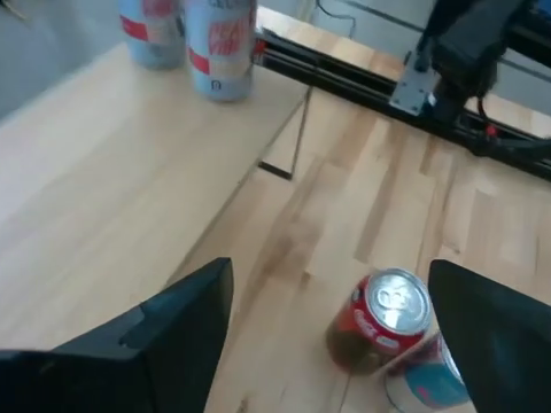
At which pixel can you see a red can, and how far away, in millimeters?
[389, 309], 276 millimeters

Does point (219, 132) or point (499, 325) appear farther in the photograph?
point (219, 132)

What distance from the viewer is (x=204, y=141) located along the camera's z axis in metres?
0.33

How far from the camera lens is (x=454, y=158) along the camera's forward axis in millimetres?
562

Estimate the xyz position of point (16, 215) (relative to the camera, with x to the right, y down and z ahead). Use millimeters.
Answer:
(-178, 6, 266)

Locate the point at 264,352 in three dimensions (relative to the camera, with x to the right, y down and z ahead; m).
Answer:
(-0.010, 0.145, 0.367)

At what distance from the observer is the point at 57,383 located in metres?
0.04

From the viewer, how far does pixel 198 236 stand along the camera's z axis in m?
0.27

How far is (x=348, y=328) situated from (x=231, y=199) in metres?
0.14

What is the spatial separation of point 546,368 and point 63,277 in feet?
0.85

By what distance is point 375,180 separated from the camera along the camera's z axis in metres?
0.52

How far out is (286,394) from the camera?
1.138 ft

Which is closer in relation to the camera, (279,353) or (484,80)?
(279,353)

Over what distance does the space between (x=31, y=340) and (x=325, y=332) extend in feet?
0.85

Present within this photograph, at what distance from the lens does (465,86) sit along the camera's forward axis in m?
0.52

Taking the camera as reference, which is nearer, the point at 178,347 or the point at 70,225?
the point at 178,347

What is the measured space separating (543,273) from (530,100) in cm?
206.5

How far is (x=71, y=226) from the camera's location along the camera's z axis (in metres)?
0.27
